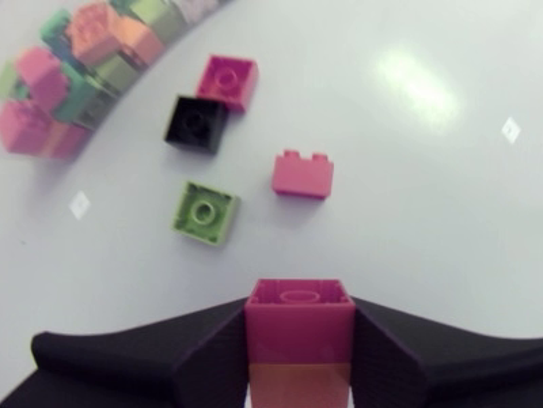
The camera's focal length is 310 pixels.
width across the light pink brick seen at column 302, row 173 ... 2 cm.
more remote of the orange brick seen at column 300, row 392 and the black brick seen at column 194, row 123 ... The black brick.
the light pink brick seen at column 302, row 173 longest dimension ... 3 cm.
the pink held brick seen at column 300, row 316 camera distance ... 9 cm.
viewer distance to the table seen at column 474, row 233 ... 19 cm.
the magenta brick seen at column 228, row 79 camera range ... 18 cm.
